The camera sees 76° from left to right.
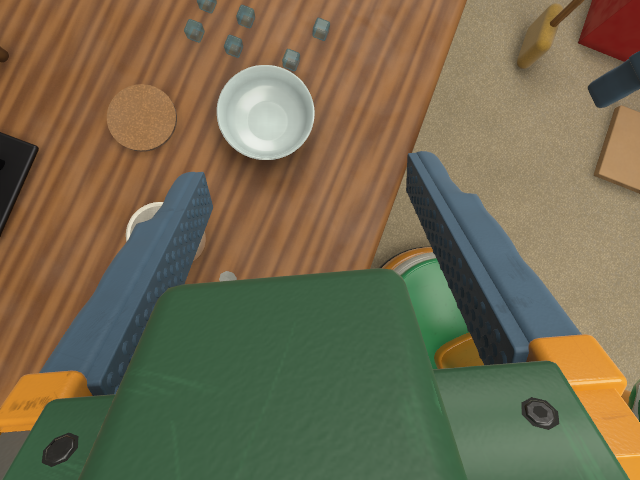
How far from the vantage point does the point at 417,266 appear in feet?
3.63

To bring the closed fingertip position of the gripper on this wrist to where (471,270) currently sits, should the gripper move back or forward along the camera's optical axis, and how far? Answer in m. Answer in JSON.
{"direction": "back", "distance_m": 0.068}

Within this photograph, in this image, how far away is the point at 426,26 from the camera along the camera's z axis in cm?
51.6

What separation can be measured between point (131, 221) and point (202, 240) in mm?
79

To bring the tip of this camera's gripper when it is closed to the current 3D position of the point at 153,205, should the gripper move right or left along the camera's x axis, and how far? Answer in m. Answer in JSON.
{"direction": "left", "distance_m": 0.162}

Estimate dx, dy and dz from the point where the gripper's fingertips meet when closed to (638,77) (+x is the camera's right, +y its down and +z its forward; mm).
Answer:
(178, -64, 55)

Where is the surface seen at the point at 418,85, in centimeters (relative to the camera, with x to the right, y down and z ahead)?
(12.3, -19.3, 51.1)

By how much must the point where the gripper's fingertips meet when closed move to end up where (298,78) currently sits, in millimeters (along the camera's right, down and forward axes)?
(-19, -160, 299)

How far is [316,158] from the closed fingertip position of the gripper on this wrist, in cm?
33.9

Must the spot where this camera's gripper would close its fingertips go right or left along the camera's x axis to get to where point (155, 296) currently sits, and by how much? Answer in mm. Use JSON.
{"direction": "left", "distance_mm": 39}

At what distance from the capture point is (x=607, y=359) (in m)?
0.07

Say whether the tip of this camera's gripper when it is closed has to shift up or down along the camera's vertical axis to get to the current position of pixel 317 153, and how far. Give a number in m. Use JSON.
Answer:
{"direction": "up", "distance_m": 0.081}

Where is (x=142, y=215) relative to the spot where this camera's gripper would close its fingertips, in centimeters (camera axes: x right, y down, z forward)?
(-17.7, -0.1, 25.2)

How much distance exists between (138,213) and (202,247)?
83mm

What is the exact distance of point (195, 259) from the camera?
47.5 cm

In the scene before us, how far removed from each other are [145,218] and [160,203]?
1.31 inches

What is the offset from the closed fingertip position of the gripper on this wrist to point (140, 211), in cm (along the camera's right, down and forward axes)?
(-17.5, -0.4, 24.3)

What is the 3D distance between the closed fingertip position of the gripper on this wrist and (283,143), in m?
0.33

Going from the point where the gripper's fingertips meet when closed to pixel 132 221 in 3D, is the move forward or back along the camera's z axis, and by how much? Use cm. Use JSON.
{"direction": "forward", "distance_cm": 24.2}

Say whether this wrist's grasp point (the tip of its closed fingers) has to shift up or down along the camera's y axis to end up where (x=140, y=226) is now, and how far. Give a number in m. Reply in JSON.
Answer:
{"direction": "down", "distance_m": 0.020}
